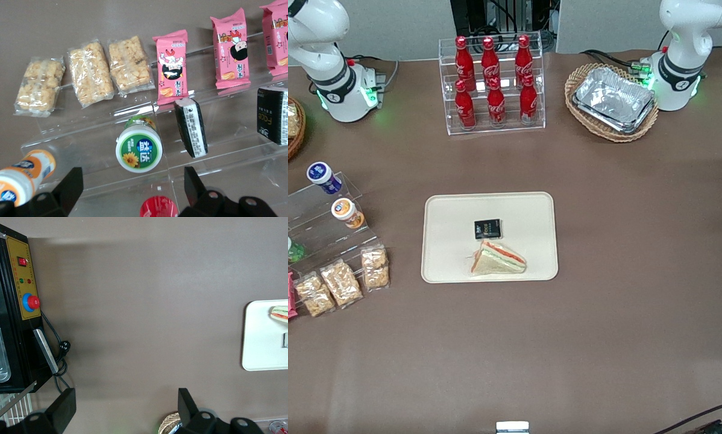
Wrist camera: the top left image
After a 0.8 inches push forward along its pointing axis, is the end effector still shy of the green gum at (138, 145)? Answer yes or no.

yes

